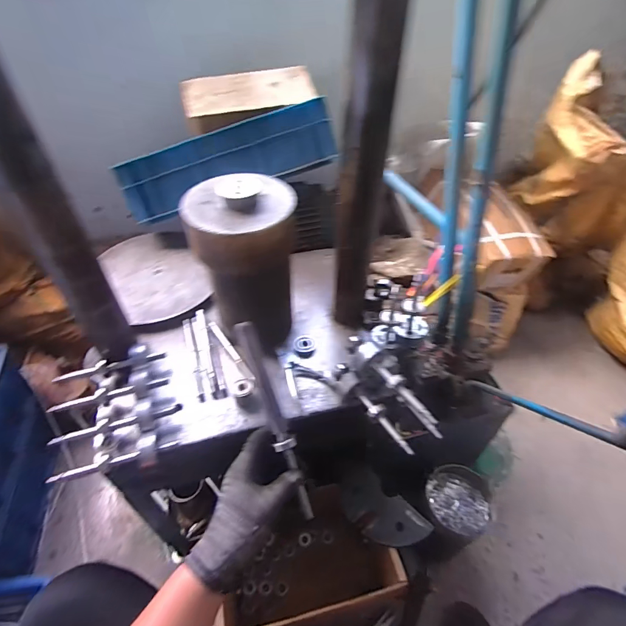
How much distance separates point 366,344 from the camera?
584 mm

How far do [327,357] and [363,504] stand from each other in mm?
277

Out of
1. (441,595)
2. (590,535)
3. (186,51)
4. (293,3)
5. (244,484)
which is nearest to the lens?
(244,484)

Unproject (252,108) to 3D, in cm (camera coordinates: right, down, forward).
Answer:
(-11.6, -39.2, 75.9)

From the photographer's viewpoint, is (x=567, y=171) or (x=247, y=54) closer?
(x=567, y=171)

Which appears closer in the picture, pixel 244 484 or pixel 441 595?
pixel 244 484

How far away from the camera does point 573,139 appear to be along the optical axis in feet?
3.06

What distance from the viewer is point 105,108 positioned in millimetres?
912

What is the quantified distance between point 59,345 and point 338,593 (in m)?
0.86

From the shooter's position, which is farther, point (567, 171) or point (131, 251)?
point (567, 171)

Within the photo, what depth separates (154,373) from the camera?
629 mm

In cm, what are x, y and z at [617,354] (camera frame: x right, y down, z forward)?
(91.5, 12.5, 119.0)

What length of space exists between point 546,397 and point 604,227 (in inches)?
19.77

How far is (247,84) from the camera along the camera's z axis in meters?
0.79

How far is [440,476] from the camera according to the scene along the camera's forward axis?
2.633 feet

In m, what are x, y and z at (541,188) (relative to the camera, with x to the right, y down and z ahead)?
(0.653, -0.356, 1.133)

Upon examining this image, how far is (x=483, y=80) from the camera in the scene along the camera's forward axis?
1199 mm

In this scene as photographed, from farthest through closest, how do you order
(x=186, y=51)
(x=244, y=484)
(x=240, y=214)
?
(x=186, y=51)
(x=240, y=214)
(x=244, y=484)

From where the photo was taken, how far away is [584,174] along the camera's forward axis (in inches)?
36.98

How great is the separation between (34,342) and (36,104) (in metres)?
0.54

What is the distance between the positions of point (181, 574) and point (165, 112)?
3.450 feet

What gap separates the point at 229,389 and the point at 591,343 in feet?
3.99

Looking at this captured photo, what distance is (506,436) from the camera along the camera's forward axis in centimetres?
103.2
